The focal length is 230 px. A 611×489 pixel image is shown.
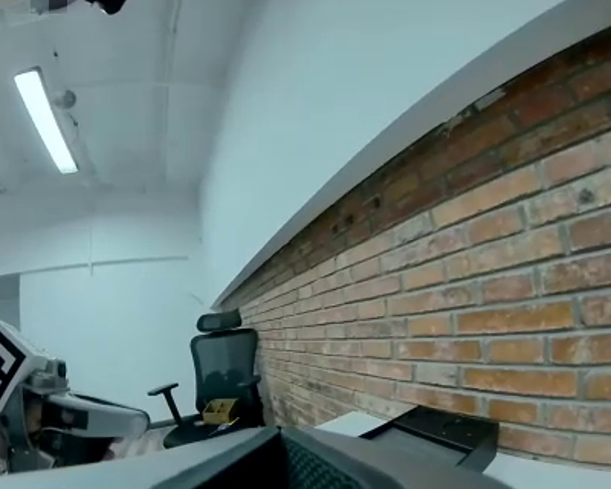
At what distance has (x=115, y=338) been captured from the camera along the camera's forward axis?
1902 millimetres

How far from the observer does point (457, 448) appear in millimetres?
256

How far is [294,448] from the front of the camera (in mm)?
75

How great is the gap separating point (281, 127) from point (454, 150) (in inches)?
24.50

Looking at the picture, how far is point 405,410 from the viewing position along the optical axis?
485mm

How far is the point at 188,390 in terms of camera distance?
2049 mm

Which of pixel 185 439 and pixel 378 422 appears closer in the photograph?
pixel 378 422

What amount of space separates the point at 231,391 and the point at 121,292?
1920 millimetres

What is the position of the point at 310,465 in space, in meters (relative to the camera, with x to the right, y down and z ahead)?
(0.004, 0.086, 0.064)

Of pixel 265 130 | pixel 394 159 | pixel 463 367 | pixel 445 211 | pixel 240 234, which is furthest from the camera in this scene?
pixel 240 234

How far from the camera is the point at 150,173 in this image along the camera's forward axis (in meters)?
2.633

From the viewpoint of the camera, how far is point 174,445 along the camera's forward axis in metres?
0.747

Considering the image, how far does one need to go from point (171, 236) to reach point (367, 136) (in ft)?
9.332

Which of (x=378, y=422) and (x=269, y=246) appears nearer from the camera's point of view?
(x=378, y=422)

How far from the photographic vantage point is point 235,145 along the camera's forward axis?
144.5cm

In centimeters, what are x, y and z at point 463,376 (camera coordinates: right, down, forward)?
(34.9, 25.7, 38.9)

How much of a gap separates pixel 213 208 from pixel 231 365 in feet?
4.697

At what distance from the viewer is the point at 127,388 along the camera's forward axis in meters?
1.732

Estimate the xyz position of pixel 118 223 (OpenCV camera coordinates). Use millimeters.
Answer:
(-2284, -388, 2416)

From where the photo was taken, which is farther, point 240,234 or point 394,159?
point 240,234

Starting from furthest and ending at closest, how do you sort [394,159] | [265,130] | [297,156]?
[265,130] → [297,156] → [394,159]

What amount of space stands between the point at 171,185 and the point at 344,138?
3105 millimetres

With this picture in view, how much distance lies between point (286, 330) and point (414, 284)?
0.761 m
